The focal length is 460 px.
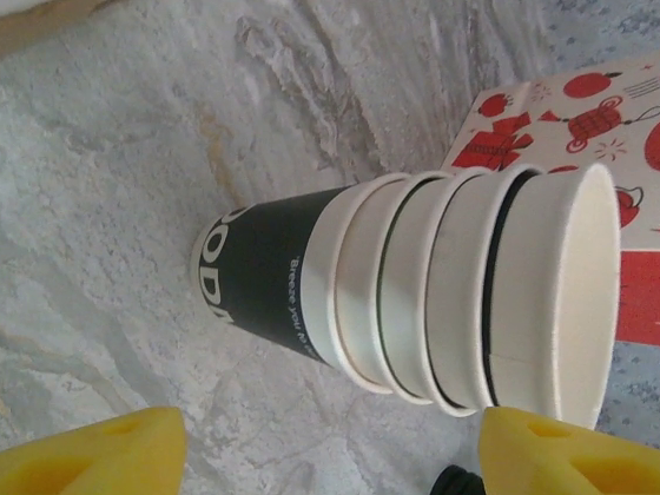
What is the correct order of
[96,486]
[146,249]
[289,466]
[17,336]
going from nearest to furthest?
[96,486] < [17,336] < [146,249] < [289,466]

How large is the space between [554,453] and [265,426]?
0.779 ft

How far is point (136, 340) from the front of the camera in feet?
0.71

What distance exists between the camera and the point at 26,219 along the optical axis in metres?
0.18

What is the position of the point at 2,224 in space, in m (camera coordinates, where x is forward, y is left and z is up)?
(0.176, 0.127, 0.009)

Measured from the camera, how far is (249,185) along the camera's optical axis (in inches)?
10.45

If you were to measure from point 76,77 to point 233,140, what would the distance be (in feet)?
0.27

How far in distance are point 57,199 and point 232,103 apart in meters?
0.11

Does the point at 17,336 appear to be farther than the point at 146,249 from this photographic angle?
No

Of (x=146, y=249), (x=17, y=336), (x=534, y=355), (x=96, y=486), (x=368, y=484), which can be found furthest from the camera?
(x=368, y=484)

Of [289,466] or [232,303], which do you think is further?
[289,466]

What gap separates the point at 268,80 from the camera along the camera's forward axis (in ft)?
0.90

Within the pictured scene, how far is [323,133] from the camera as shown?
12.20 inches

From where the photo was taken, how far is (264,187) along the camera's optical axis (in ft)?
0.90

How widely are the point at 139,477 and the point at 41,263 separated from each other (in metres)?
0.15

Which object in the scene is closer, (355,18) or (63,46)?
(63,46)

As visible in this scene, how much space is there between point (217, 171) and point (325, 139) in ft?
0.30

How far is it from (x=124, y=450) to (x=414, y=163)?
1.171ft

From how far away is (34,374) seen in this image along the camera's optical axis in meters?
0.19

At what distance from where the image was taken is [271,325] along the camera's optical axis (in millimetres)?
182

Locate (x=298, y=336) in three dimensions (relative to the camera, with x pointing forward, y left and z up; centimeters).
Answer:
(16.9, 1.1, -3.3)

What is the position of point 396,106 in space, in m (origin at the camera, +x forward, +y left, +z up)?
(0.372, -0.053, 0.113)

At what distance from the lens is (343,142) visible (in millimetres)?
326
